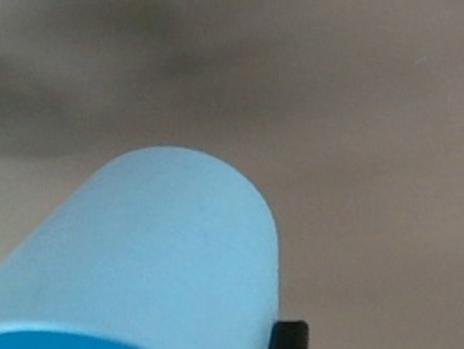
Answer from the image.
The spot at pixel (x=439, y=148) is 0.000 m above the work surface.
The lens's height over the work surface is 0.280 m.
